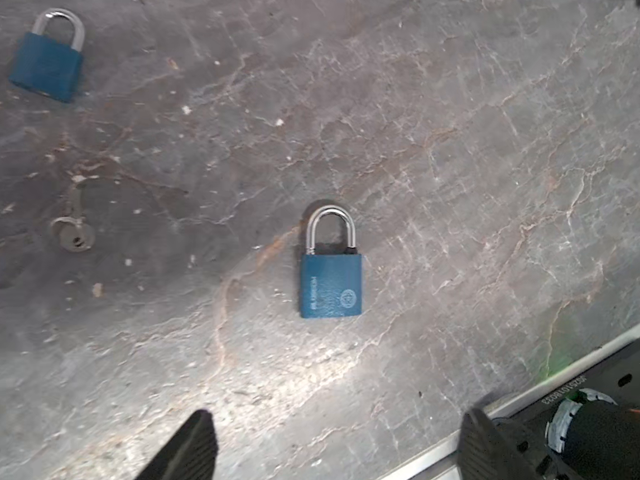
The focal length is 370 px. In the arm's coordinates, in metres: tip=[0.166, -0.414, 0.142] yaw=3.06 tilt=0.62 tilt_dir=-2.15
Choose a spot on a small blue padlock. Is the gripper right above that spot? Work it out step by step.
Small blue padlock: at (46, 68)
Where the gripper would land: (257, 327)
Gap right in the image ≈ -0.106 m
Gap up in the image ≈ 0.127 m
Image right, in the arm's axes = (cos(yaw), sin(yaw)) = (cos(3.06), sin(3.06)) = (-0.997, 0.082)
Image up, in the arm's axes = (-sin(yaw), cos(yaw)) = (-0.082, -0.997)
Move = gap right · image right + gap up · image up = -0.106 · (-0.997, 0.082) + 0.127 · (-0.082, -0.997) = (0.095, -0.135) m
Goal = tip + move = (0.166, -0.414) + (0.095, -0.135) = (0.261, -0.549) m
Length of the move = √(0.095² + (-0.135)²) = 0.165 m
Lined up (within 0.02 m)? 0.165 ≥ 0.02, so no
